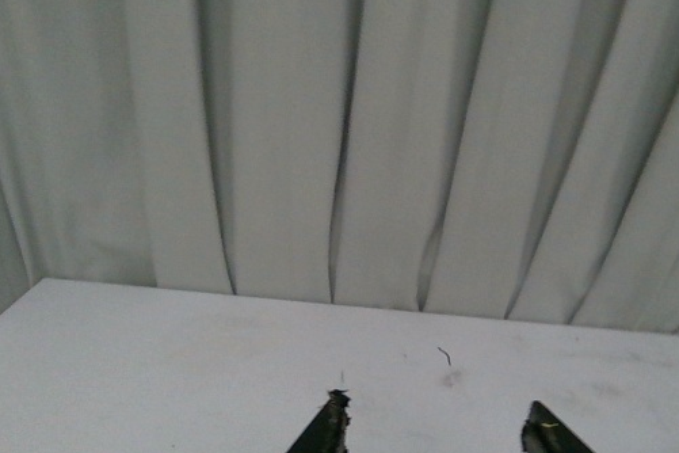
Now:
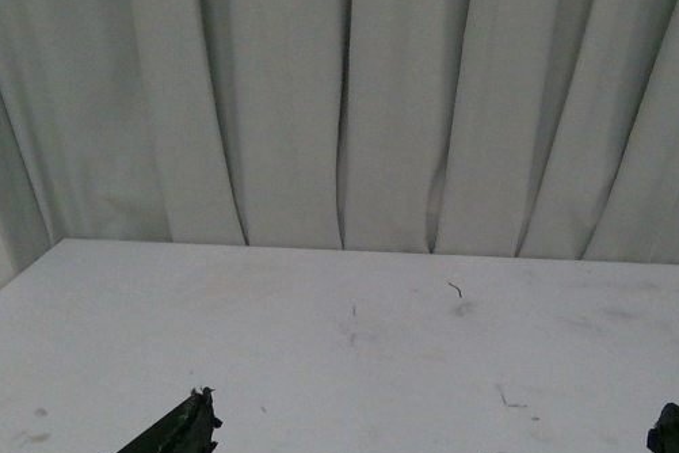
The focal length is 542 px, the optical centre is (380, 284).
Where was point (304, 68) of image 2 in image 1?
[304, 129]
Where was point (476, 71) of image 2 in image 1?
[478, 144]
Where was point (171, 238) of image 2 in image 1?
[156, 283]
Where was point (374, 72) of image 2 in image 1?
[376, 138]
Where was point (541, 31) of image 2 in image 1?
[546, 110]
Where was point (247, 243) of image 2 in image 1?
[235, 292]
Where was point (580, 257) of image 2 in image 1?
[569, 322]
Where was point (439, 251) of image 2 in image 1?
[429, 309]
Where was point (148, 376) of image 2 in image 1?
[128, 448]
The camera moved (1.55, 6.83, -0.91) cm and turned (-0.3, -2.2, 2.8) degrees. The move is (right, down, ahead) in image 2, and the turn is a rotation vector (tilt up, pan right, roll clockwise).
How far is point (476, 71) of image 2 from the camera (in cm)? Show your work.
Same point in image 1: (478, 144)
Lens distortion: small
Without the rotation = (478, 144) rotated by (0.3, 2.2, -2.8) degrees = (493, 135)
Parallax in y = 135 - 71 = 64 px
Pixels from centre = 135 - 284 = -149 px
Depth = (focal length × move down - pixels from centre × move ahead) / parallax = (542 × 6.83 - (-149) × (-0.91)) / 64 = (3701.86 - 135.59) / 64 = 3566.27 / 64 = 55.7 cm
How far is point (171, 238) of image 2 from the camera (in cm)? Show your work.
Same point in image 1: (156, 283)
Lens distortion: small
Without the rotation = (156, 283) rotated by (0.3, 2.2, -2.8) degrees = (180, 290)
Parallax in y = 290 - 238 = 52 px
Pixels from centre = 290 - 284 = 6 px
Depth = (focal length × move down - pixels from centre × move ahead) / parallax = (542 × 6.83 - 6 × (-0.91)) / 52 = (3701.86 - (-5.46)) / 52 = 3707.32 / 52 = 71.3 cm
